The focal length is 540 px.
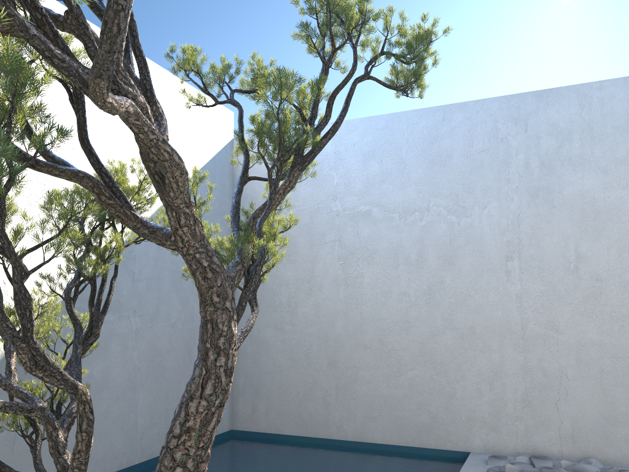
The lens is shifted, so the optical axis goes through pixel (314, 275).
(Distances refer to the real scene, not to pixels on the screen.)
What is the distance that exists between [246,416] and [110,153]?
2579mm

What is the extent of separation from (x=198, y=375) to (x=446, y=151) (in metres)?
3.31

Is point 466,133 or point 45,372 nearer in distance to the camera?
point 45,372

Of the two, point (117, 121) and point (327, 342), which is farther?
point (327, 342)

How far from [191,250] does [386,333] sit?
2.93 m

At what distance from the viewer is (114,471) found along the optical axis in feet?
12.1

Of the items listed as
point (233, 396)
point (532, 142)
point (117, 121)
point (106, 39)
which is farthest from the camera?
point (233, 396)

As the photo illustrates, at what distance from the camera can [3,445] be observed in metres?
2.95

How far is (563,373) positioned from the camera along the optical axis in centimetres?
394

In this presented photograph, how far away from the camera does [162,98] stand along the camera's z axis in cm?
427

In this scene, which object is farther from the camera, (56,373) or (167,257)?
(167,257)

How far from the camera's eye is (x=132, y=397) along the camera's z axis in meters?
3.86

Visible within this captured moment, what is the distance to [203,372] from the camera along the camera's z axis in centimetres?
171

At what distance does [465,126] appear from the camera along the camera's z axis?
434 cm

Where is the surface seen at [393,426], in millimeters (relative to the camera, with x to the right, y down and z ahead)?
(642, 1230, 4416)

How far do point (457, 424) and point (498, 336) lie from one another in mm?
752

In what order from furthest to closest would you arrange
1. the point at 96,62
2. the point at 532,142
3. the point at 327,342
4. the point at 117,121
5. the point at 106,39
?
the point at 327,342, the point at 532,142, the point at 117,121, the point at 96,62, the point at 106,39

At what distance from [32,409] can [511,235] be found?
11.3ft

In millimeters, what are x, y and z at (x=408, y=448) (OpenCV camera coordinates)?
(752, 1391, 4359)

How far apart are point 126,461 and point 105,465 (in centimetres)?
20

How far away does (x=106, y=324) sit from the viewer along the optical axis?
3.65 m

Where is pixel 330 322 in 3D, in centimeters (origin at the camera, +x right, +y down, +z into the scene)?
(14, 41, 470)

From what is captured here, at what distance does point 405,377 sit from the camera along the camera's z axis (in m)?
4.41
